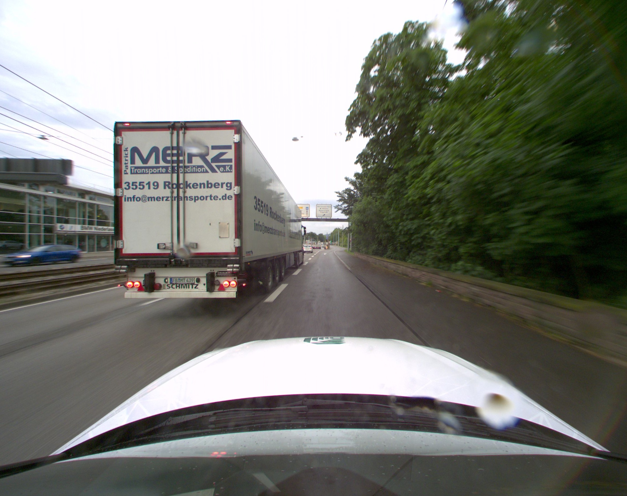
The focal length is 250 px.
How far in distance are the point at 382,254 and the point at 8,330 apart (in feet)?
58.2

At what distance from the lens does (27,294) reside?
7.78 metres

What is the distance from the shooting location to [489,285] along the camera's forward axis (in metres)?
5.22

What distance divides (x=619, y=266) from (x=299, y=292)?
702 cm

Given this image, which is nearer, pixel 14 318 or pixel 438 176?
pixel 14 318

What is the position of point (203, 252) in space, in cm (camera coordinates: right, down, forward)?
(-192, 8, 437)

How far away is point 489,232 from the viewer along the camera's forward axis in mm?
6542

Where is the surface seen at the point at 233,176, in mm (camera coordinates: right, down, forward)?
(-1449, -1275, 4475)

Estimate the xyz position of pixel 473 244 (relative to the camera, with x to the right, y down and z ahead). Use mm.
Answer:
(4922, -112, 7511)

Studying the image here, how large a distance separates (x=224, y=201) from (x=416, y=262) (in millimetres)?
9636

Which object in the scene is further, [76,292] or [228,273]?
[76,292]

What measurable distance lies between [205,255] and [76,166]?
8.56 feet

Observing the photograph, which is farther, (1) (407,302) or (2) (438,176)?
(2) (438,176)

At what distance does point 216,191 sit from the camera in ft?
14.4

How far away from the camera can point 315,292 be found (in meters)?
8.02

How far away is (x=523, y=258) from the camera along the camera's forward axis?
5959 millimetres

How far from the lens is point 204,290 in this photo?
4.49 metres

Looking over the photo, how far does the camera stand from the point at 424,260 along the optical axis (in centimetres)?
1114

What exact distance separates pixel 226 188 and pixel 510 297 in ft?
18.6

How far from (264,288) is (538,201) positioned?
22.5ft

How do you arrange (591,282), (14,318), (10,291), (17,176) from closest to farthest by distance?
(591,282) < (14,318) < (10,291) < (17,176)

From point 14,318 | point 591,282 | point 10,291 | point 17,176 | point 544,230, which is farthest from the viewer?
point 17,176

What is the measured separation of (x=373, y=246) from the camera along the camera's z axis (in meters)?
19.1
